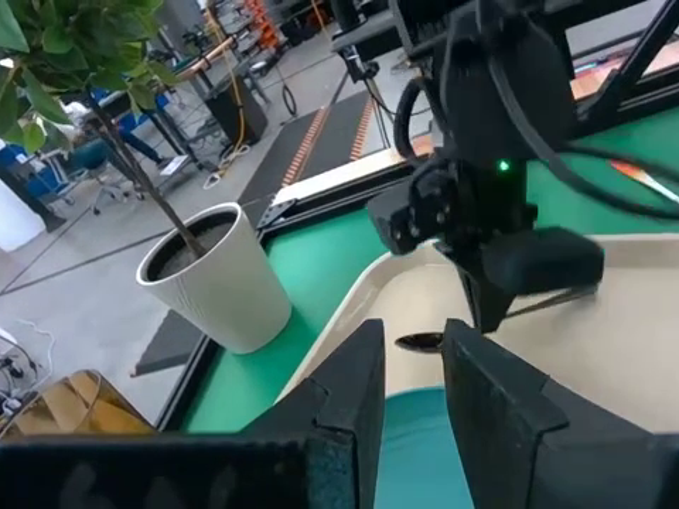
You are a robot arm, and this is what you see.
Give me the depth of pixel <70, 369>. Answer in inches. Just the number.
107.1
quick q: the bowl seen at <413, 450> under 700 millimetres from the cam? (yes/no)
Yes
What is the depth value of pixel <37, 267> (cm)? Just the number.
464.6
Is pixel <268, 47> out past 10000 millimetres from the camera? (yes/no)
No
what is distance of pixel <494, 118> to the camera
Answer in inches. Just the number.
8.6
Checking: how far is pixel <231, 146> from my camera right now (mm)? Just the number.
4401
